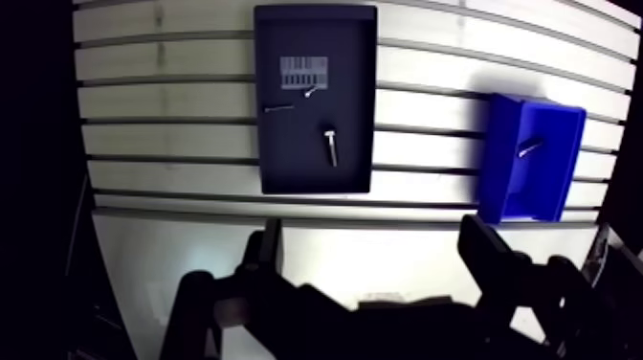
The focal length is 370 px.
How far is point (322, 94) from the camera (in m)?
0.398
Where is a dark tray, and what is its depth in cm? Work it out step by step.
Pixel: (316, 39)
Edges: (256, 99), (374, 99)
Apparent size = 374 - 256 = 118 px
Real size: about 12.8 cm
Depth = focal length * real size / apparent size = 370 * 12.8 / 118 = 40.1 cm
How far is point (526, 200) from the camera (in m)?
0.445
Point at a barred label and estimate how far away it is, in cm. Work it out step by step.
Pixel: (304, 69)
Edges: (280, 73), (326, 73)
Apparent size = 326 - 280 = 46 px
Real size: about 5.0 cm
Depth = focal length * real size / apparent size = 370 * 5.0 / 46 = 40.2 cm
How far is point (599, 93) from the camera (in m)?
0.397
